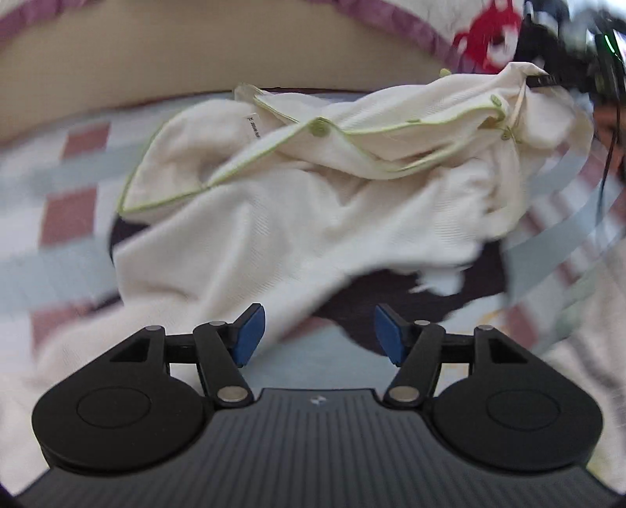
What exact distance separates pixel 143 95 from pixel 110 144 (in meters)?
0.108

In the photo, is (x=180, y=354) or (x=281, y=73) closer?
(x=180, y=354)

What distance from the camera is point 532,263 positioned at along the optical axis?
12.56 inches

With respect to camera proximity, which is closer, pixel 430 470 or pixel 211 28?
pixel 430 470

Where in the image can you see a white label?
[252, 127]

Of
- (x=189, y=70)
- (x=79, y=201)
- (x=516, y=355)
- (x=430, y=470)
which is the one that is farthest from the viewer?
(x=189, y=70)

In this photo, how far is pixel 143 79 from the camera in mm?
315

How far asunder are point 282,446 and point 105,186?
31.9cm

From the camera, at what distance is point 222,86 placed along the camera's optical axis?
15.12 inches

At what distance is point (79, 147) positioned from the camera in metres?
0.278

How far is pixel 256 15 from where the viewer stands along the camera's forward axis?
30.7 cm

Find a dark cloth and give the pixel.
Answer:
(391,289)

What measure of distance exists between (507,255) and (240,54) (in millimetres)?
470

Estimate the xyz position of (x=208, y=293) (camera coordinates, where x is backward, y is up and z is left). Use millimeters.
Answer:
(-195, -26, 75)

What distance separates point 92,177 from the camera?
25.2cm

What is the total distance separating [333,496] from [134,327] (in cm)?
18.6

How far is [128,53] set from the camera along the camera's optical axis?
270mm

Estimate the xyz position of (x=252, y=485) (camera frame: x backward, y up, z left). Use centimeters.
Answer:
(-3.8, -4.0, 1.1)

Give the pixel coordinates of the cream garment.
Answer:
(282, 219)

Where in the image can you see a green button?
[320, 128]

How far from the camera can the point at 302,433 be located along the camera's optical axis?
0.052 meters
